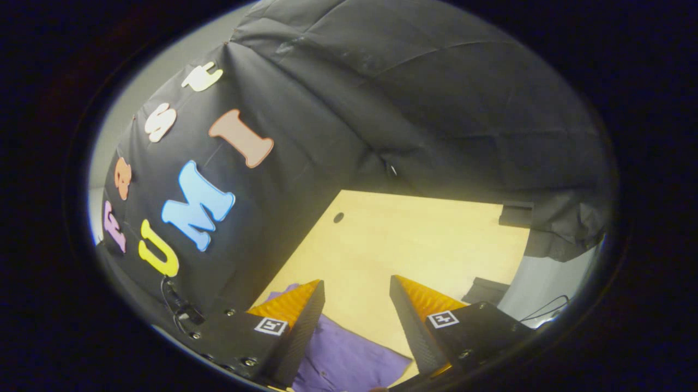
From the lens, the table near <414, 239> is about 43.4 cm away.
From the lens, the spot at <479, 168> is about 52.7 cm away.
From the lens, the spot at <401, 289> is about 11.9 cm away.
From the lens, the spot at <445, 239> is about 37.6 cm away.
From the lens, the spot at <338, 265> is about 53.1 cm away.
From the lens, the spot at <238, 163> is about 58.7 cm away.
